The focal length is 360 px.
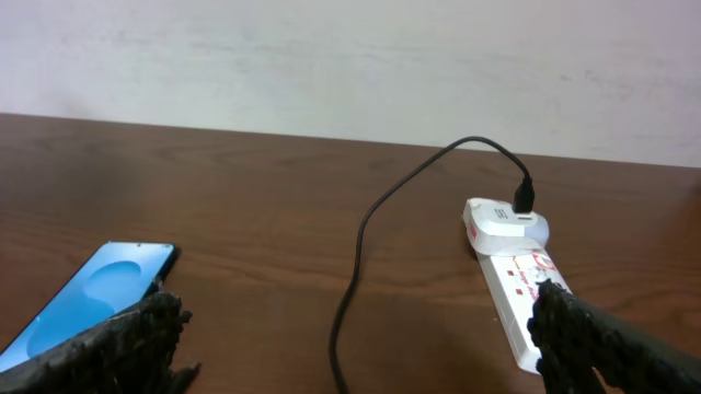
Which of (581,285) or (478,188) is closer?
(581,285)

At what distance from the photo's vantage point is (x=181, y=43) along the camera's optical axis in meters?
0.55

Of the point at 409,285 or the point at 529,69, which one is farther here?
the point at 529,69

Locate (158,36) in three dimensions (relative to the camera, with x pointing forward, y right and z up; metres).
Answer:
(0.549, -0.295, 0.248)

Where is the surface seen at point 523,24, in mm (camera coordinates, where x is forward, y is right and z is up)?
(505, 252, 245)

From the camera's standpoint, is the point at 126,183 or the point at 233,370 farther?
the point at 126,183

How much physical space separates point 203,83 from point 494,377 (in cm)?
57.1

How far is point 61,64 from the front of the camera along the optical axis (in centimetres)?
58.4

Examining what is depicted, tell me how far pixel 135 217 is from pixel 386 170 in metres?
0.33

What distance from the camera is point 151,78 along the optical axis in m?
0.58

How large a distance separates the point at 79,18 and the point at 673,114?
0.94 m

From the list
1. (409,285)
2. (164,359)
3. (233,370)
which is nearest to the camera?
(164,359)

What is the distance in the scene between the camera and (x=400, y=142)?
612 mm

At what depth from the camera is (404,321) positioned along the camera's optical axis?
11.69 inches

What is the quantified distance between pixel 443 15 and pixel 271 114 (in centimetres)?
30.8

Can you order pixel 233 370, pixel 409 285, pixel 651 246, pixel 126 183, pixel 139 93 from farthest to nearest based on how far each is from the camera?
1. pixel 139 93
2. pixel 126 183
3. pixel 651 246
4. pixel 409 285
5. pixel 233 370

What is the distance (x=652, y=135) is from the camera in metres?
0.57

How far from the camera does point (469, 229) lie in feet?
1.20

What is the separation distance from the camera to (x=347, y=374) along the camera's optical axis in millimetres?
256

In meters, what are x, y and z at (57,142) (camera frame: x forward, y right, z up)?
(0.576, -0.475, 0.086)

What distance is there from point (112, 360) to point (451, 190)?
1.503 ft

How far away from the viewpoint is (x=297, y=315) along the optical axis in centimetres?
29.9

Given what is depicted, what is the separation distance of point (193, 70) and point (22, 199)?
11.52 inches
